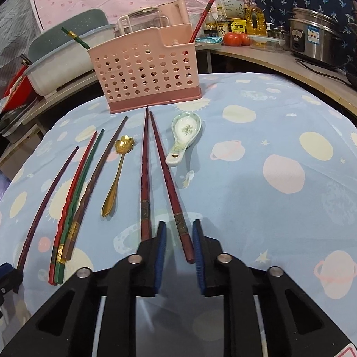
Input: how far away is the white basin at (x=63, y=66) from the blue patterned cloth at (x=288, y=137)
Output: 72.9 cm
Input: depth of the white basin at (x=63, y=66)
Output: 42.5 cm
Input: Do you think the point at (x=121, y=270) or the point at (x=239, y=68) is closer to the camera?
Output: the point at (x=121, y=270)
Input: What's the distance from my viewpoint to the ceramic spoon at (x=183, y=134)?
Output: 20.3 cm
